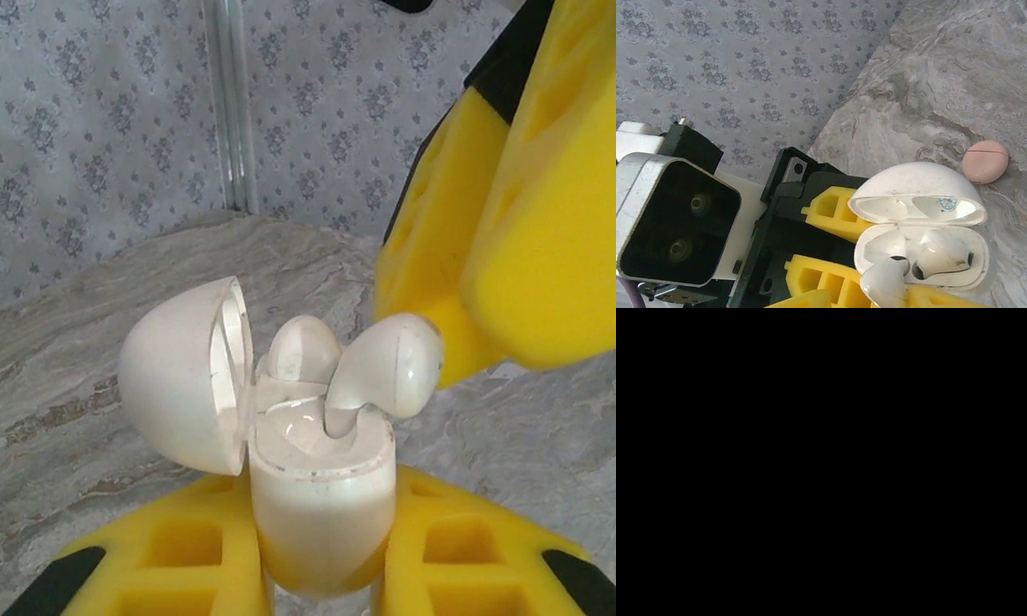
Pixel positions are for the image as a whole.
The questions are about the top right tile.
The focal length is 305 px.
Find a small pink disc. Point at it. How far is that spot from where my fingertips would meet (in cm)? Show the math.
Where the fingertips would meet: at (869, 302), depth ~ 9.3 cm
Small pink disc: at (986, 161), depth ~ 32.1 cm
Ahead = object depth - fingertip depth = 32.1 - 9.3 = 22.8 cm
Right of the fingertips ~ 12.6 cm
Down from the fingertips ~ -6.3 cm
Total distance = sqrt(ahead**2 + right**2 + down**2) = sqrt(22.8**2 + 12.6**2 + (-6.3)**2) = 26.8 cm
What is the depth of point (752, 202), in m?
0.161
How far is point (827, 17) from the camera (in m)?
0.634
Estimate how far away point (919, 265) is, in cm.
9.7
